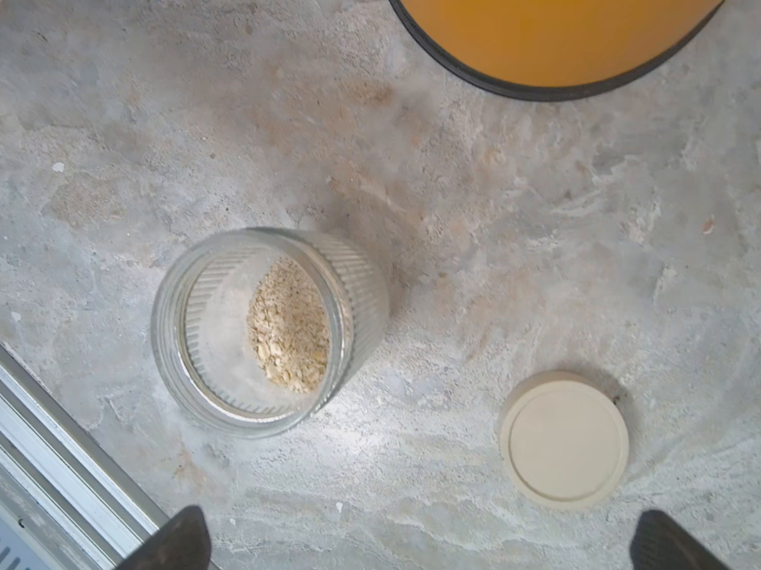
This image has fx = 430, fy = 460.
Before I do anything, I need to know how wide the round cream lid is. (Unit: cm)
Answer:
around 8.1 centimeters
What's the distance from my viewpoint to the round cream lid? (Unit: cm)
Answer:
around 28.0 centimeters
